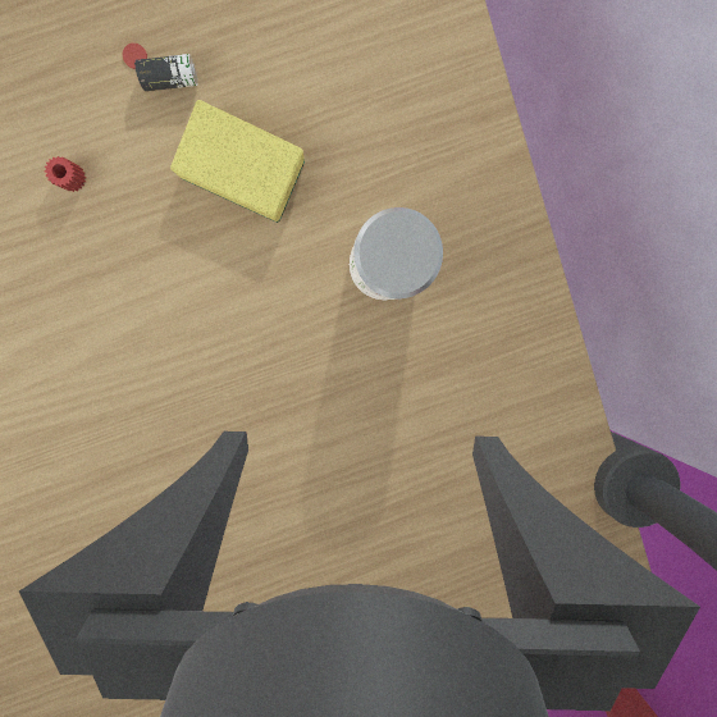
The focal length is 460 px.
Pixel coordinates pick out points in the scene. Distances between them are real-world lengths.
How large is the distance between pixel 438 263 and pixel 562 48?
0.580m

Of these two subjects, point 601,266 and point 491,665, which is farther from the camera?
point 601,266

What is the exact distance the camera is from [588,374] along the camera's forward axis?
1.677ft

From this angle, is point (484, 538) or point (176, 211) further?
point (484, 538)

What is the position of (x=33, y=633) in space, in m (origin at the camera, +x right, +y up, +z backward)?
(-0.359, -0.304, -0.508)

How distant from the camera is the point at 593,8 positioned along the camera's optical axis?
62.5 centimetres

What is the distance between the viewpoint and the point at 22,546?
49.6 cm

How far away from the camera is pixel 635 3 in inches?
21.98

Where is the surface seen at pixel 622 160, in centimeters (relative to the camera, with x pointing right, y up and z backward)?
(38.7, 29.0, -67.2)

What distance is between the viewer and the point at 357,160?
47.0cm

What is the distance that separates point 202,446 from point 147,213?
24.8 cm

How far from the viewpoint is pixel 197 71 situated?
45.2 centimetres

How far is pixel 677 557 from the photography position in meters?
1.252

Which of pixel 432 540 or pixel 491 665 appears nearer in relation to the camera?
pixel 491 665

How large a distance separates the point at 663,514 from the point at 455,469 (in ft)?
0.662

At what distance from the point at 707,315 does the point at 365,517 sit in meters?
0.532

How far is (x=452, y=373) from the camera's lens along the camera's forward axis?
0.502 metres
